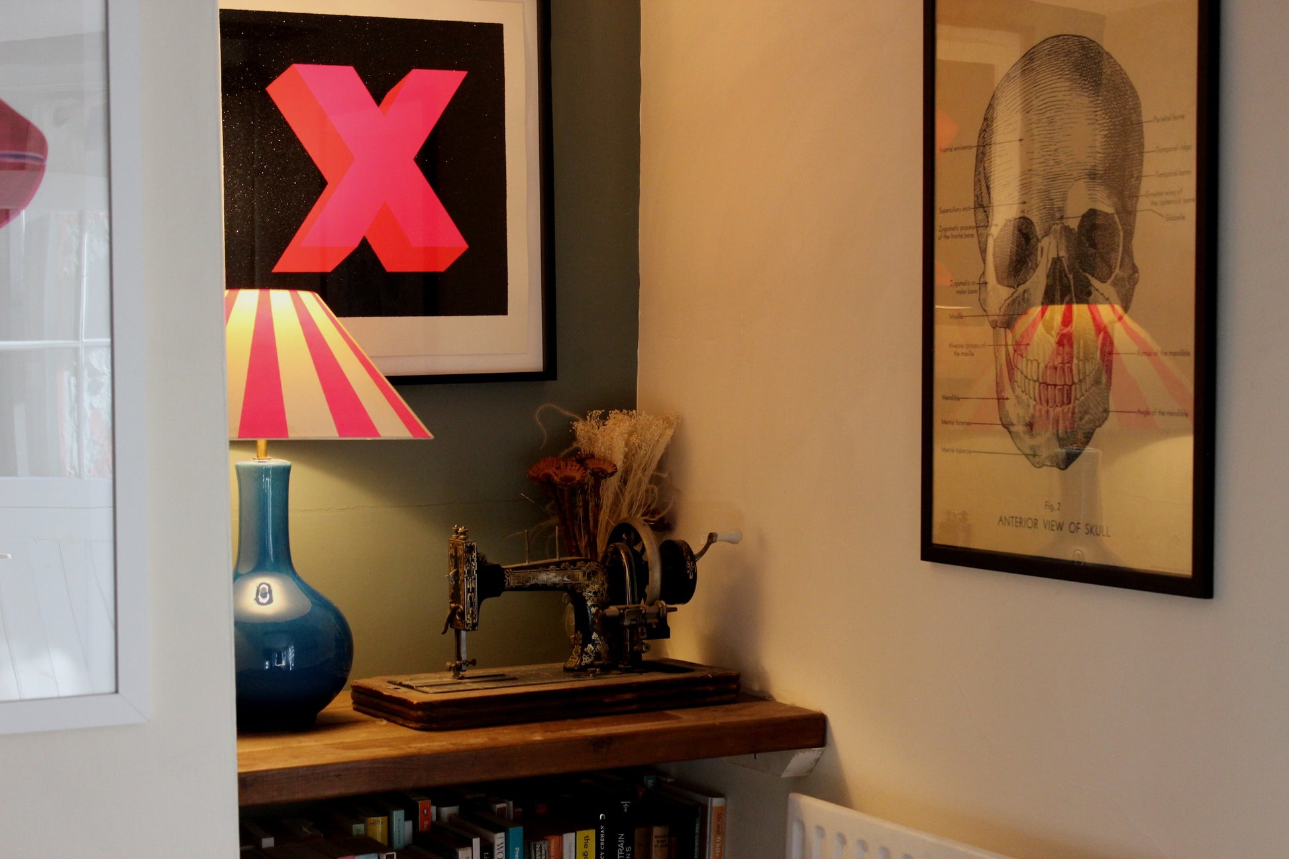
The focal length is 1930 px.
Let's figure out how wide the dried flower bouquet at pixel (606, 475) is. About 21 cm.
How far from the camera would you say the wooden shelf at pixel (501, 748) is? Approximately 219 cm.
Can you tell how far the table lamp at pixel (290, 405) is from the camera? 219 cm, roughly.
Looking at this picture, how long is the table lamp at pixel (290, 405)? Probably 51 cm.
